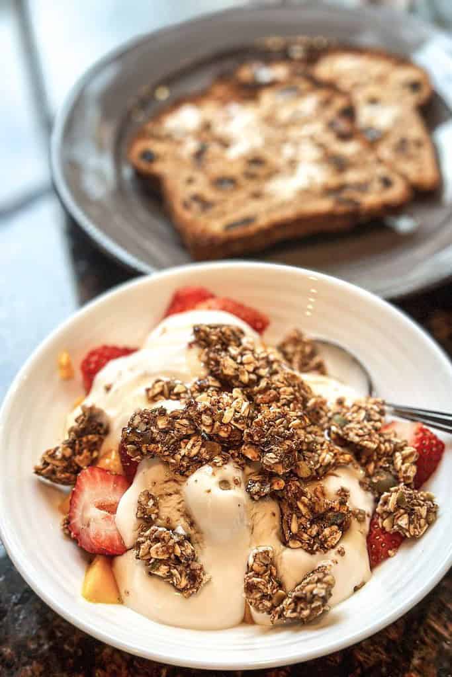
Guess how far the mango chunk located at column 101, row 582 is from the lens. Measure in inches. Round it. 16 in.
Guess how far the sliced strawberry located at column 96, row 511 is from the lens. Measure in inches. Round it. 16 in.
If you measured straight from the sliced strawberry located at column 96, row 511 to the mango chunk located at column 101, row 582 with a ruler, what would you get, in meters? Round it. 0.03 m.
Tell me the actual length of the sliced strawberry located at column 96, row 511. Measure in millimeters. 34 mm.
